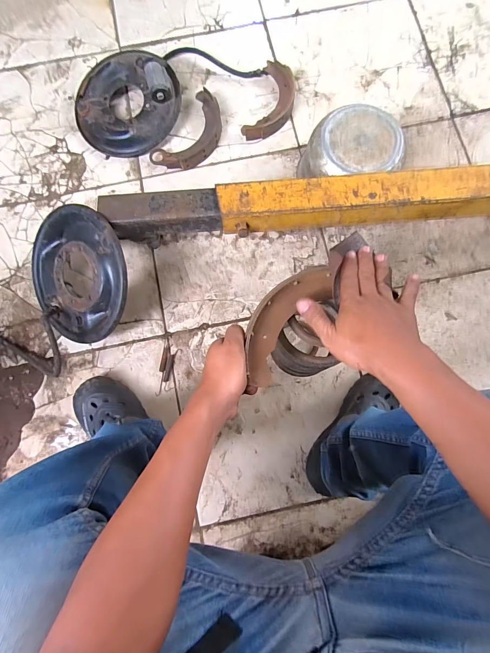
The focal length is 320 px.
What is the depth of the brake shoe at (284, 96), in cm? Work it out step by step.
Edge pixels: (280, 62), (249, 141)
Actual size parallel to the image plane ≈ 21.2 cm
Apparent size = √((280 - 249)² + (141 - 62)²) = 85 px
Depth = focal length · actual size / apparent size = 320 · 21.2 / 85 = 79.8 cm
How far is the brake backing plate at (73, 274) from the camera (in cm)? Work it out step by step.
Edge pixels: (79, 204), (79, 343)
Actual size parallel to the image plane ≈ 28.4 cm
Apparent size = 343 - 204 = 139 px
Depth = focal length · actual size / apparent size = 320 · 28.4 / 139 = 65.4 cm
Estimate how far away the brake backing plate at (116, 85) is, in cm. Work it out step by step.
Edge pixels: (128, 50), (127, 157)
Actual size parallel to the image plane ≈ 26.4 cm
Apparent size = √((128 - 127)² + (157 - 50)²) = 107 px
Depth = focal length · actual size / apparent size = 320 · 26.4 / 107 = 79.0 cm
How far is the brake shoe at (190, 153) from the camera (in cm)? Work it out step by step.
Edge pixels: (210, 92), (154, 164)
Actual size parallel to the image plane ≈ 22.8 cm
Apparent size = √((210 - 154)² + (164 - 92)²) = 91 px
Depth = focal length · actual size / apparent size = 320 · 22.8 / 91 = 80.2 cm
